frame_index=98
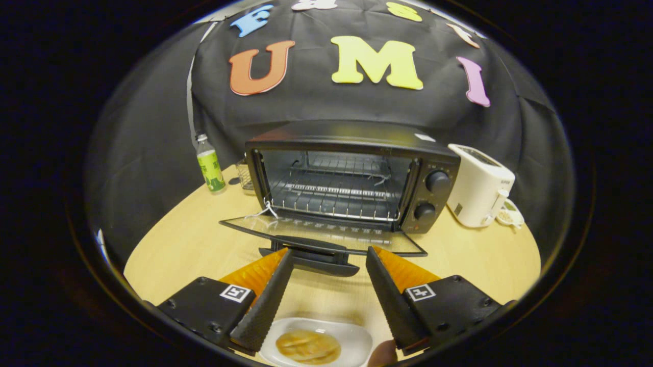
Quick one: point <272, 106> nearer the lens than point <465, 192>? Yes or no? no
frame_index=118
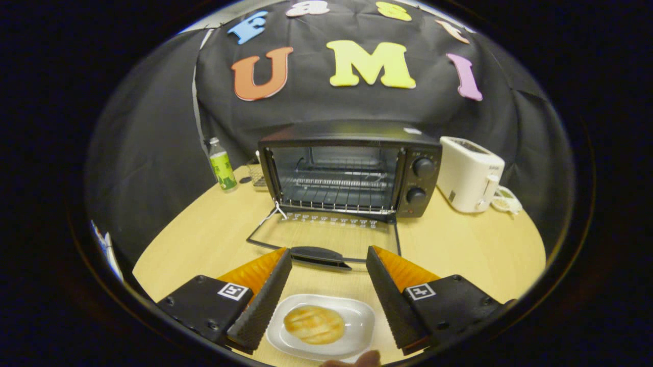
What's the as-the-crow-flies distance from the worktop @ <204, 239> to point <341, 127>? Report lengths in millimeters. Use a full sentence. The real-world distance between the worktop @ <204, 239> and point <341, 127> is approximately 441 millimetres.
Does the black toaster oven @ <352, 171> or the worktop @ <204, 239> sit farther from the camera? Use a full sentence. As for the black toaster oven @ <352, 171> and the worktop @ <204, 239>, the farther away is the black toaster oven.
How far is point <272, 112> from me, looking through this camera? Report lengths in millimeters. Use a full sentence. Looking through the camera, point <272, 112> is about 583 millimetres away.
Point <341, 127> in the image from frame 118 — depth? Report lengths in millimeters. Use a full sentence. The camera sees point <341, 127> in the image from frame 118 at a depth of 343 millimetres.
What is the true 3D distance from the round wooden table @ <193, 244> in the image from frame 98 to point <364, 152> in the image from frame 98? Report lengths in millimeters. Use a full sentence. The distance from the round wooden table @ <193, 244> in the image from frame 98 to point <364, 152> in the image from frame 98 is 396 millimetres.
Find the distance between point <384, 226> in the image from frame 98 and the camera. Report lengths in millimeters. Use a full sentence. The distance between the lens and point <384, 226> in the image from frame 98 is 291 millimetres.
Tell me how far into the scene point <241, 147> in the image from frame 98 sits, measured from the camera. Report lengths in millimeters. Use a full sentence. The distance from the camera to point <241, 147> in the image from frame 98 is 621 millimetres.
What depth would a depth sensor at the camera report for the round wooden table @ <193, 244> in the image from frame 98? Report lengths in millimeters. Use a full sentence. The distance between the camera and the round wooden table @ <193, 244> in the image from frame 98 comes out to 251 millimetres.
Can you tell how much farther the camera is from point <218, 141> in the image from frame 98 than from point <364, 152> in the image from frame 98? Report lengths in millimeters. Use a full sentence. The distance from the camera to point <218, 141> in the image from frame 98 exceeds that to point <364, 152> in the image from frame 98 by 409 millimetres.
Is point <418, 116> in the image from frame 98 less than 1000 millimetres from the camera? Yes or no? yes
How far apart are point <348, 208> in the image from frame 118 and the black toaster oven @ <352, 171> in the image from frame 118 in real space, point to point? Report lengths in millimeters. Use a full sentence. The segment joining point <348, 208> in the image from frame 118 and the black toaster oven @ <352, 171> in the image from frame 118 has a length of 179 millimetres.
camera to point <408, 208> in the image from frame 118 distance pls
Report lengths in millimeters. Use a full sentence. From the lens, point <408, 208> in the image from frame 118 is about 299 millimetres away.
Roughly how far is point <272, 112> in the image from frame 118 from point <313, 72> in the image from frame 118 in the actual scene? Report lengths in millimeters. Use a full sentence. Point <313, 72> in the image from frame 118 lies at a distance from point <272, 112> in the image from frame 118 of about 249 millimetres.
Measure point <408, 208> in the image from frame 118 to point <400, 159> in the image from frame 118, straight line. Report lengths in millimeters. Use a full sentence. The Euclidean distance from point <408, 208> in the image from frame 118 to point <400, 159> in the image from frame 118 measures 116 millimetres.
